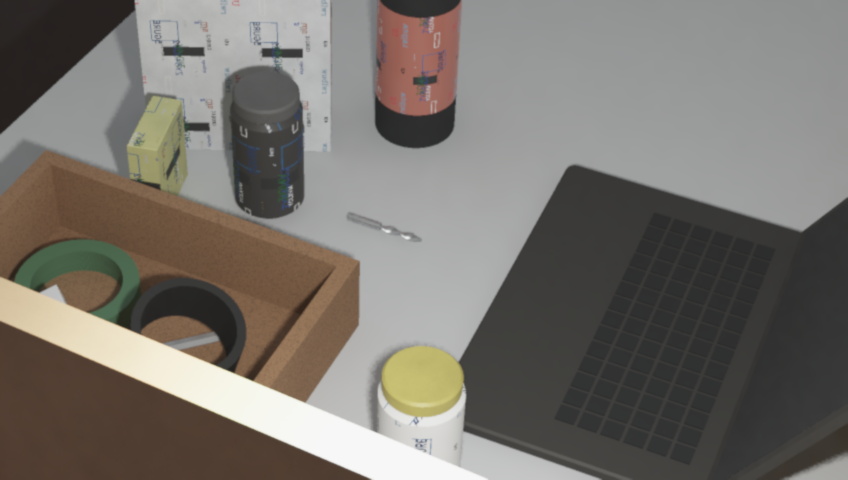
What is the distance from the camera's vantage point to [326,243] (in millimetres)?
1491

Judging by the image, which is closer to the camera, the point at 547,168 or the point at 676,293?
the point at 676,293

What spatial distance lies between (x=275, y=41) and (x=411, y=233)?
20.6cm

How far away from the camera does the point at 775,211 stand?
1.541 m

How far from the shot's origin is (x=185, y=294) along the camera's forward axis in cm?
135.7

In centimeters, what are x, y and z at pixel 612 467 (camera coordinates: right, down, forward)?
(14.5, 17.5, 130.5)

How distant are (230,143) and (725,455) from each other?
553 millimetres

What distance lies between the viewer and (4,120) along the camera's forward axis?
7.107ft

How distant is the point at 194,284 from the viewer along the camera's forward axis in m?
1.349

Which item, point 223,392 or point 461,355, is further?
point 461,355

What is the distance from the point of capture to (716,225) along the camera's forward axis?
1507 mm

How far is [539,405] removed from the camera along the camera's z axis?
4.423 feet

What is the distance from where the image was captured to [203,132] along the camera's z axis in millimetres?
1560

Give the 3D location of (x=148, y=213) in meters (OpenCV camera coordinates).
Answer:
(-0.231, -0.022, 1.426)

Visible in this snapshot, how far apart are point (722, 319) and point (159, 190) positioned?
48.4 cm

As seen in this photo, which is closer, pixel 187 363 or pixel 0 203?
pixel 187 363

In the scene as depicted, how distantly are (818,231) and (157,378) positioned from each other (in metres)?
0.918
